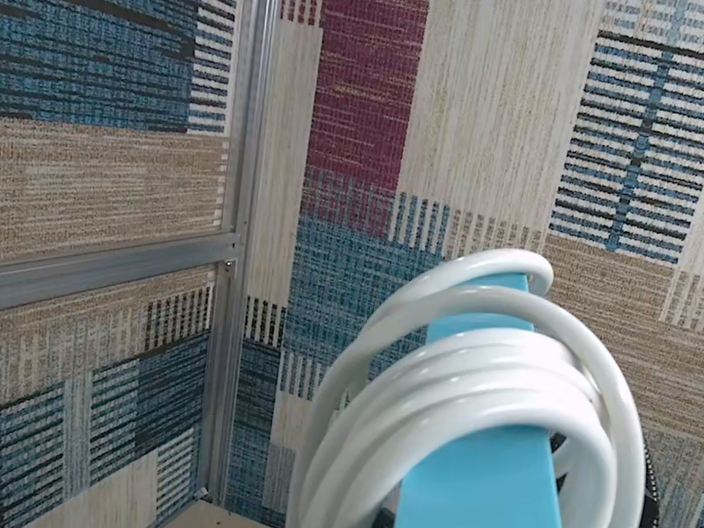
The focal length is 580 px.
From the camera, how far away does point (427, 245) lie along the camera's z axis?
75.8 cm

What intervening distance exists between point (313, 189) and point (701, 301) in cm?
51.5

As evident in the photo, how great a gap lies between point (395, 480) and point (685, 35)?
2.203 feet

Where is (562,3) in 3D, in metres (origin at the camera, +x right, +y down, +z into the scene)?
(0.241, -0.274, 0.655)

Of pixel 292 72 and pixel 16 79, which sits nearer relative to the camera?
pixel 16 79

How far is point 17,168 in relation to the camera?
58.6 cm

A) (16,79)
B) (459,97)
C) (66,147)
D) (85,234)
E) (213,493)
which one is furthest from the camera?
(213,493)

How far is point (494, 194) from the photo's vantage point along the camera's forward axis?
71.3 cm

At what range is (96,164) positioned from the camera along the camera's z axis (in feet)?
2.16

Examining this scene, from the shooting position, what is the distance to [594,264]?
674 millimetres

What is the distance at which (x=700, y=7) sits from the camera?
1.959 feet

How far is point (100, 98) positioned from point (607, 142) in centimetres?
52.9

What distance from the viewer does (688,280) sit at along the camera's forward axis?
63.2 cm

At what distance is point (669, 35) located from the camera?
0.61 meters

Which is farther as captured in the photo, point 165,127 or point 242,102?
point 242,102

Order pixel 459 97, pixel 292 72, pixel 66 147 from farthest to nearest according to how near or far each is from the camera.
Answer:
pixel 292 72 → pixel 459 97 → pixel 66 147

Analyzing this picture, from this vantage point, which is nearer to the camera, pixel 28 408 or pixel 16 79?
pixel 16 79

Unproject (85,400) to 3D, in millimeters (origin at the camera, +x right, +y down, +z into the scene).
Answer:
(-287, 149, 719)

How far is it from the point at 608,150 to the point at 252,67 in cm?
45.4

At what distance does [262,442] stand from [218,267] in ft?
0.83

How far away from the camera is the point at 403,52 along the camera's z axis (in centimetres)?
73.9

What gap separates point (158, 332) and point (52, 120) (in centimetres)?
28.2

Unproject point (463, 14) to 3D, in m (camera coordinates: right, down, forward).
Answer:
(0.137, -0.270, 0.702)
